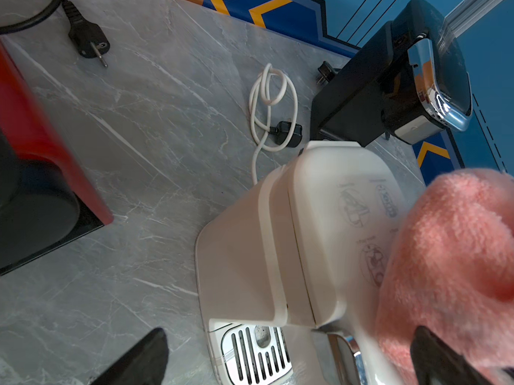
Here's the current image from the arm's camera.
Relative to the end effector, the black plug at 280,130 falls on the left.
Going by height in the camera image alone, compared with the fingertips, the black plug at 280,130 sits higher.
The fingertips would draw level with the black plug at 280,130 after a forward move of 14.2 in.
